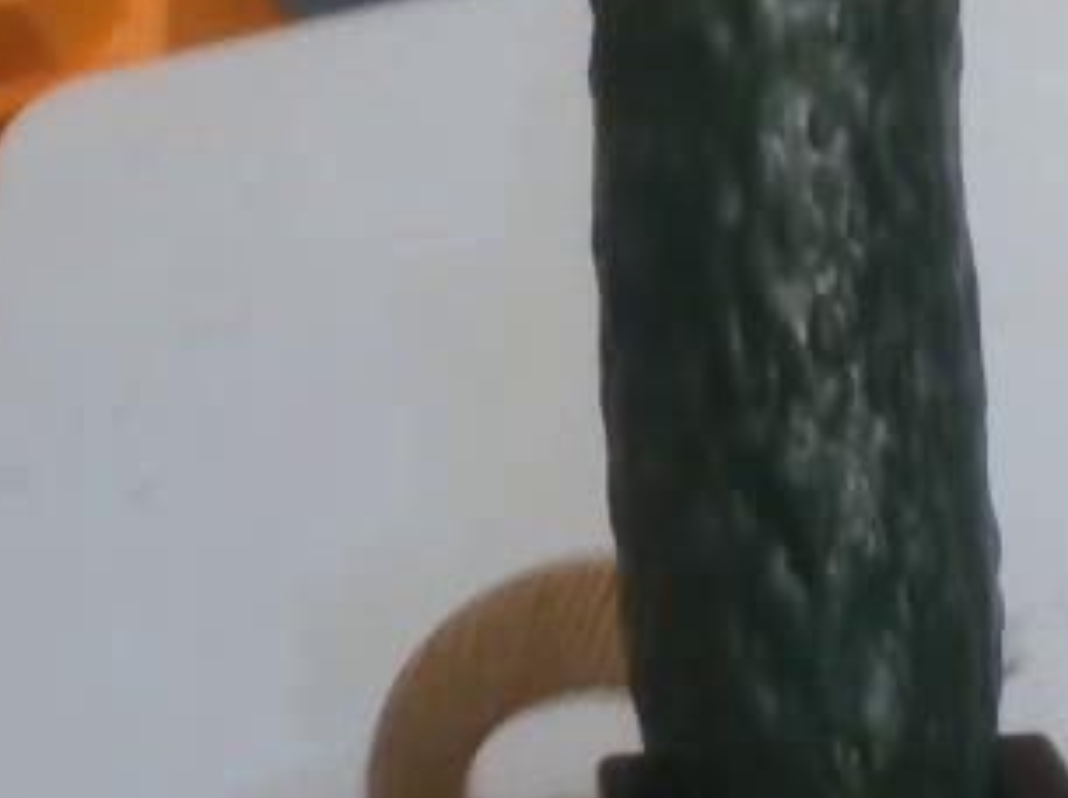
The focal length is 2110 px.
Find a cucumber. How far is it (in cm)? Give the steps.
Position in the image: (793, 376)
Edge pixels: (609, 448), (983, 428)
Size in the image = sqrt((983 - 609)^2 + (448 - 428)^2) = 375 px
Actual size ≈ 2.8 cm
Depth = focal length * actual size / size in the image = 2110 * 2.8 / 375 = 15.8 cm
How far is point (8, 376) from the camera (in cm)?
56.0
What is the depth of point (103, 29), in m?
0.794
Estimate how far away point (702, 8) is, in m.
0.155
